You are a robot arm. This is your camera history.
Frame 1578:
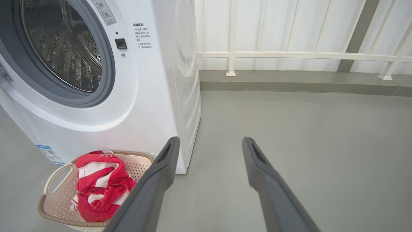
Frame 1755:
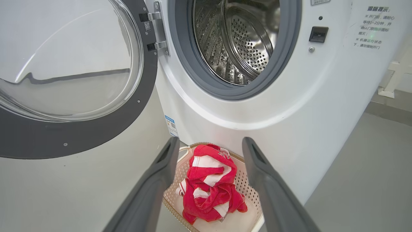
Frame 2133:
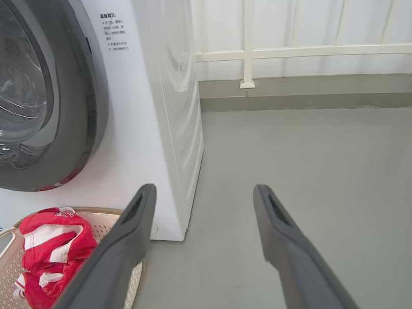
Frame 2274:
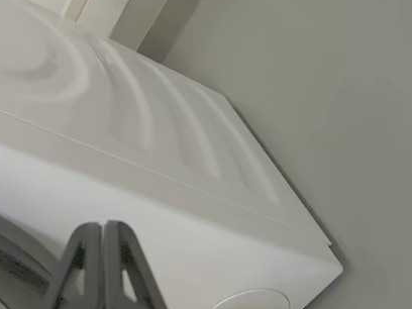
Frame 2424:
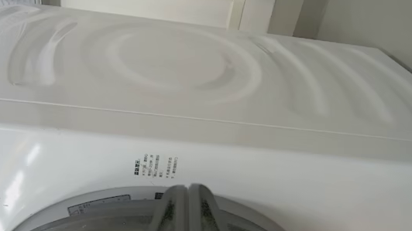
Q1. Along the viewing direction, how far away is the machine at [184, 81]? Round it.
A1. 55 centimetres.

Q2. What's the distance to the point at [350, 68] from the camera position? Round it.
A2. 70 centimetres.

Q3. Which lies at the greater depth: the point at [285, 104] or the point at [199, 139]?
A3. The point at [285, 104].

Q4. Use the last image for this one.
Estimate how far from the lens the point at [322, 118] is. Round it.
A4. 52 centimetres.

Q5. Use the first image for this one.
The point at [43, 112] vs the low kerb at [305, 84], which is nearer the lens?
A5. The point at [43, 112].

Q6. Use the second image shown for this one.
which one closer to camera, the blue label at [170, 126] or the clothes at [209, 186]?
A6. The clothes.

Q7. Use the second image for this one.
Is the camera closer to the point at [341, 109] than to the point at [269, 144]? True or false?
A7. True.

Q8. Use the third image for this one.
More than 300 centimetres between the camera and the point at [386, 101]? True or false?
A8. False.

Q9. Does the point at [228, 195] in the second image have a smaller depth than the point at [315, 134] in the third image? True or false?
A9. True.

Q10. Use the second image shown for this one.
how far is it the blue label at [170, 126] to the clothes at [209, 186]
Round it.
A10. 36 centimetres.

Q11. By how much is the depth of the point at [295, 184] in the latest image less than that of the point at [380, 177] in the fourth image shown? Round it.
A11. 20 centimetres.

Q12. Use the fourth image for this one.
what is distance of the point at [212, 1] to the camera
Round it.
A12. 118 centimetres.

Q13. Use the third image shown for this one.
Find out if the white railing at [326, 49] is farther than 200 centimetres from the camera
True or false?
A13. False.

